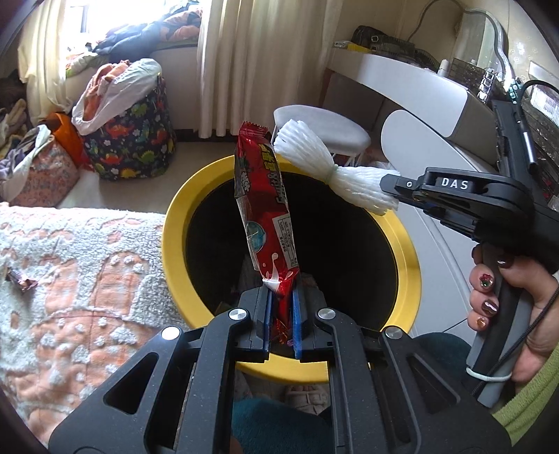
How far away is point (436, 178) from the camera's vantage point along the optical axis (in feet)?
0.378

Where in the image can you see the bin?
(407, 251)

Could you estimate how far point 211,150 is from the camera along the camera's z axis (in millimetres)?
1203

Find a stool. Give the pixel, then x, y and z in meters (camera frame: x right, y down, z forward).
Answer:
(325, 125), at (0.152, -0.317, 0.643)

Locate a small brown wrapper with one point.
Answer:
(20, 281)

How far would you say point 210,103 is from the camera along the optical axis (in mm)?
947

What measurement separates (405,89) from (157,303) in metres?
0.719

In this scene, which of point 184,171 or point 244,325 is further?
point 184,171

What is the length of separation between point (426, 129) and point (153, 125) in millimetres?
1066

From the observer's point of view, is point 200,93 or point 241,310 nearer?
point 241,310

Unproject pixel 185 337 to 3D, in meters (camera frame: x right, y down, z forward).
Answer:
(-0.036, 0.045, 0.070)

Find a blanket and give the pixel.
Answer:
[80,279]

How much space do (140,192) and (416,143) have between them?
3.741 ft

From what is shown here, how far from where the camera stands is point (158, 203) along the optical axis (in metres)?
0.883

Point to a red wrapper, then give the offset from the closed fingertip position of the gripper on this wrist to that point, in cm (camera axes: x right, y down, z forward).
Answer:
(265,209), offset (-0.6, -4.1, -2.6)

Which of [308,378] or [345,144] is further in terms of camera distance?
[345,144]

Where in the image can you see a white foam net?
[331,175]

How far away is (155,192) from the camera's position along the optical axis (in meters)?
0.923

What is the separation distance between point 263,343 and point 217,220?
18.6 centimetres

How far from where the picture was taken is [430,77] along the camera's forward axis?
348 mm

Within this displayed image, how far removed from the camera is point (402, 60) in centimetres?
71.6

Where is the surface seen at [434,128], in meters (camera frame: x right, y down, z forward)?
(0.373, -0.225, 0.380)

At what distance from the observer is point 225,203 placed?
245mm
